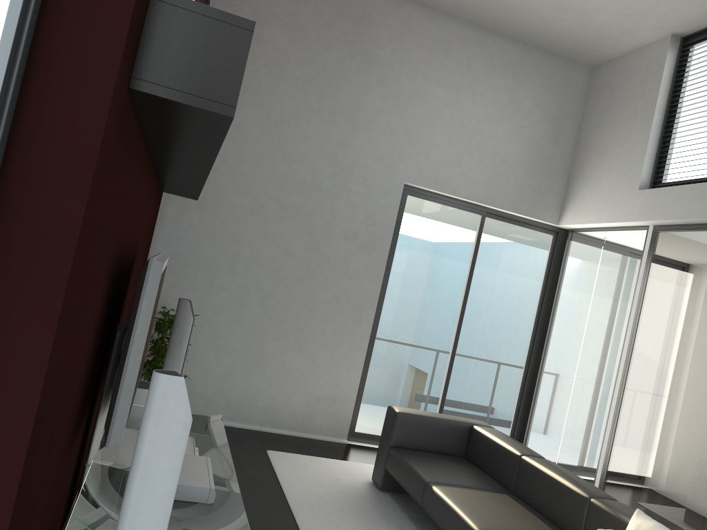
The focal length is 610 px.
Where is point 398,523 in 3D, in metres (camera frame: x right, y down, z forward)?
(0.32, 1.81, 4.29)

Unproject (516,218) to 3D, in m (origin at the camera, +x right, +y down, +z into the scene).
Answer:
(1.79, -0.51, 6.71)

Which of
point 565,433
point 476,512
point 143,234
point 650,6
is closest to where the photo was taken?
point 476,512

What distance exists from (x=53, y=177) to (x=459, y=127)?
5.37 metres

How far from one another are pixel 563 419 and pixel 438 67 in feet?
12.5

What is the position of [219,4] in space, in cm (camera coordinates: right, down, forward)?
(-124, -242, 568)

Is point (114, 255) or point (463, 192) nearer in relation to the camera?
point (114, 255)

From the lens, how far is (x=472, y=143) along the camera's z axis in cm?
643

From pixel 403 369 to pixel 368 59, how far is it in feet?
10.4

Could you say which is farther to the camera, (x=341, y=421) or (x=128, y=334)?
(x=341, y=421)

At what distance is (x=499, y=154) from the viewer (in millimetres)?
6516

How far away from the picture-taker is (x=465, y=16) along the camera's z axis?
626 centimetres

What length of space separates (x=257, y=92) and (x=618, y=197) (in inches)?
142

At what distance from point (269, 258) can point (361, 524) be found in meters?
2.66

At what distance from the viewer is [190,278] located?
18.7ft

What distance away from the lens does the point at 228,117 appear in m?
1.84

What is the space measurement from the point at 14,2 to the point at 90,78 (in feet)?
0.73

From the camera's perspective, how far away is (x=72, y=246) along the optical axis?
1.49m

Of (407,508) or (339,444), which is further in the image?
(339,444)

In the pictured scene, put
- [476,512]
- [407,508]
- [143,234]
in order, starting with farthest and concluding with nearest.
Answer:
[407,508], [143,234], [476,512]

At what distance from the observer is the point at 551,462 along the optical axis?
14.0 feet

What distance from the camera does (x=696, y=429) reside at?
4.68m

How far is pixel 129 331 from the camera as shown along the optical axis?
8.50 ft
